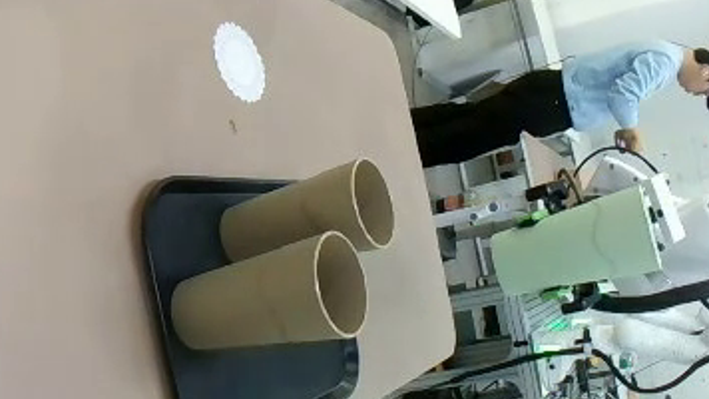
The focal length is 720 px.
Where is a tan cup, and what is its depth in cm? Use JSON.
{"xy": [297, 292], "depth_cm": 54.9}
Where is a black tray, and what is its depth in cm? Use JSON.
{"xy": [239, 396], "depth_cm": 68.1}
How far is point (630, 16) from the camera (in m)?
3.783
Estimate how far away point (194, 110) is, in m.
0.690
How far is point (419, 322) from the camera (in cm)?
113.5
